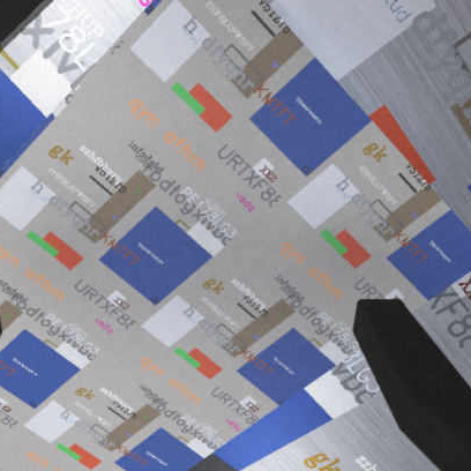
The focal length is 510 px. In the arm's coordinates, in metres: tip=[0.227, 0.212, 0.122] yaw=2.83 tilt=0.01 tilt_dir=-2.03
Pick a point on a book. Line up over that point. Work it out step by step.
Book: pixel (173, 245)
Spot straight below the gripper: (175, 213)
Error right in the picture ≈ 0.000 m
Error up in the picture ≈ -0.012 m
Picture right, in the arm's axes = (cos(yaw), sin(yaw)) = (cos(2.83), sin(2.83)) = (-0.952, 0.307)
Picture up, in the arm's axes = (-sin(yaw), cos(yaw)) = (-0.307, -0.952)
Move = error right × picture right + error up × picture up = 0.000 × (-0.952, 0.307) + (-0.012) × (-0.307, -0.952) = (0.004, 0.011) m
Goal = tip + move = (0.227, 0.212) + (0.004, 0.011) = (0.231, 0.223) m
Length of the move = √(0.004² + 0.011²) = 0.012 m
Already lined up (within 0.02 m)? 0.012 < 0.02, so yes
